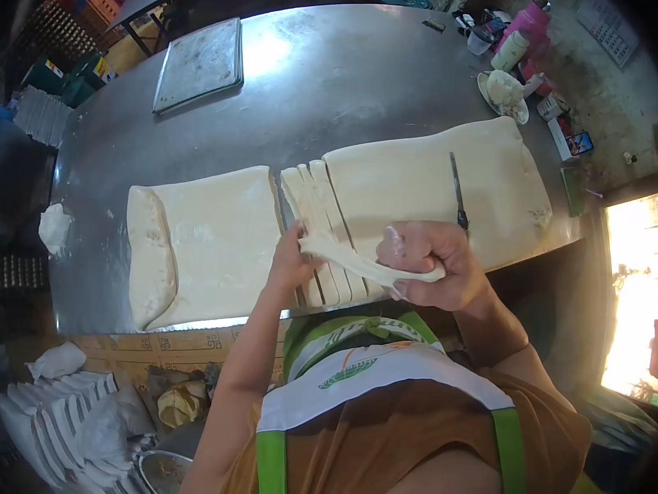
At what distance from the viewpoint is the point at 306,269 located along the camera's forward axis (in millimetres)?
550

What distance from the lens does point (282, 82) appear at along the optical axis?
655mm

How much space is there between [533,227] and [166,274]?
111.2 cm

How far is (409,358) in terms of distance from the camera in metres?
0.225

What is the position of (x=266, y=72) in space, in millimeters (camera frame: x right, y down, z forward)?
(-193, -570, 663)

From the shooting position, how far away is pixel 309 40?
663mm

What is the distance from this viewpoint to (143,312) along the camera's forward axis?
1.786 ft

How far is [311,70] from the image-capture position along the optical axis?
25.53 inches

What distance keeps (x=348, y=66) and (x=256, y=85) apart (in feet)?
0.966

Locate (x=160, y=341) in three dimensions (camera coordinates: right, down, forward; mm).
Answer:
(-1171, 661, 1394)

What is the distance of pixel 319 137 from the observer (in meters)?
0.650

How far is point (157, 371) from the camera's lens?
1.353m

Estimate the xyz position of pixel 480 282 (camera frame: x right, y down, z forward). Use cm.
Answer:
(15.9, 3.6, 22.9)

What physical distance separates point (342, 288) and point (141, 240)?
56.0cm

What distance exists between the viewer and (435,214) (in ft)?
1.951
